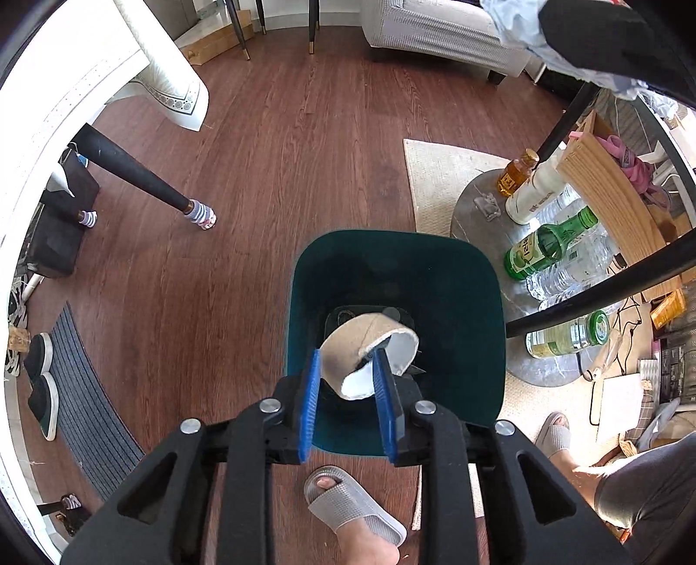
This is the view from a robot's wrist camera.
> How far is the surface at (x=270, y=77) away from the surface at (x=277, y=278)?
A) 83.5 cm
B) 30.0 cm
C) 50.1 cm
D) 139.3 cm
A
> what depth is the surface at (x=232, y=119) at
A) 352.2 cm
B) 68.9 cm
C) 204.5 cm
D) 118.7 cm
B
> For the surface at (x=277, y=278) and the bottles at (x=548, y=248), which is farther from the camera?
A) the surface at (x=277, y=278)
B) the bottles at (x=548, y=248)
A
> How far back from the lens is the dark green bin at (x=457, y=278)?
A) 14.6 cm
B) 21.8 cm
C) 32.7 cm
C
